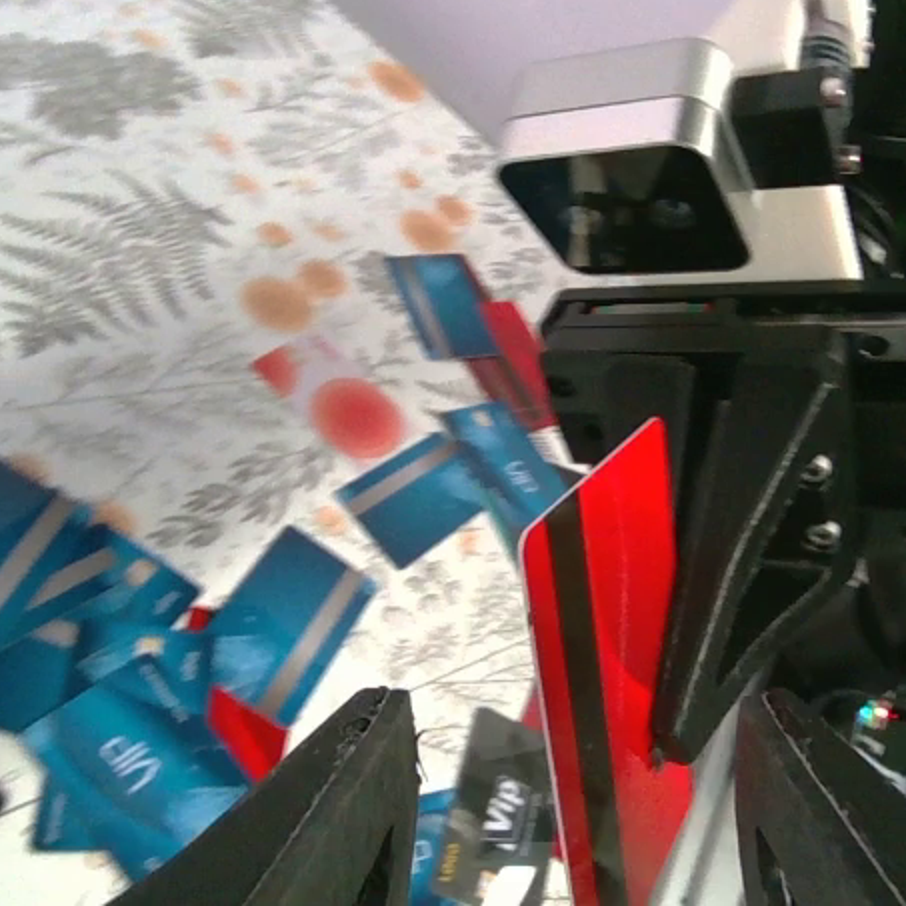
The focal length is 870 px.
**Question:** If the red credit card seen at (599,555) were pushed a little toward the left edge of the frame, would it get farther from the centre?
**Answer:** No.

**Question:** If this photo were flipped top-to-bottom, on which side of centre would the red credit card seen at (599,555) be: left or right?
**Answer:** Right.

